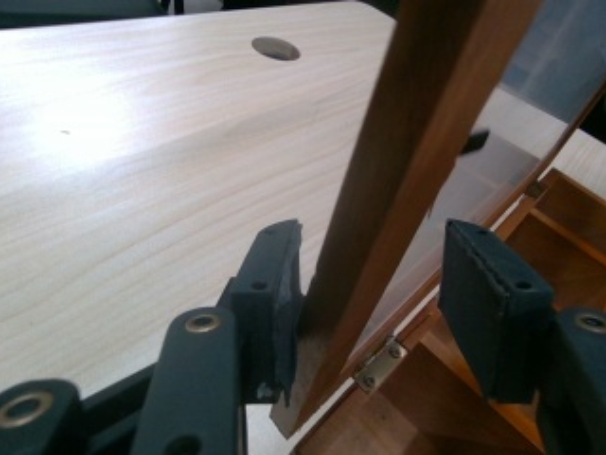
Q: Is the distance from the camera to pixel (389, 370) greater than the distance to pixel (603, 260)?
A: no
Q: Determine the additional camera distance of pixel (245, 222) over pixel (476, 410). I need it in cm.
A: 10
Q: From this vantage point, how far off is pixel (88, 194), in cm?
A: 24
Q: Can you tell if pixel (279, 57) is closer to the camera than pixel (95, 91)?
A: no
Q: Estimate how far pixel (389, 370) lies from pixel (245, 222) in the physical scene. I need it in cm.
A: 13
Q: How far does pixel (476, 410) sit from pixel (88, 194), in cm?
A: 22
